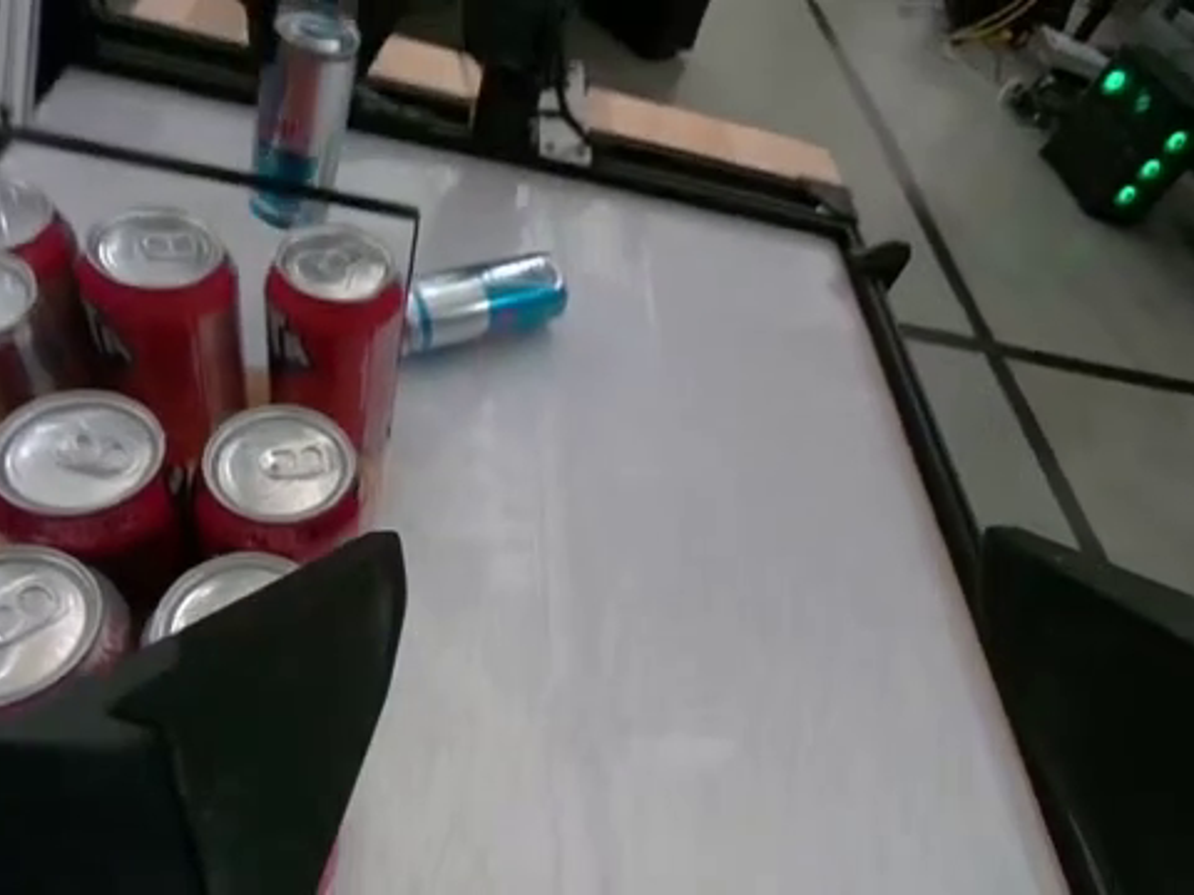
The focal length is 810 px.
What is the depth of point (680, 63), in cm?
316.5
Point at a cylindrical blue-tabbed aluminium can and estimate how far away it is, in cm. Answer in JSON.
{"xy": [498, 297], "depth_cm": 57.8}
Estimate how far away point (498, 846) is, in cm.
40.0
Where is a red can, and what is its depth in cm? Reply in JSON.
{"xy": [332, 289], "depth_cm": 36.8}
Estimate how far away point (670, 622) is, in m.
0.51
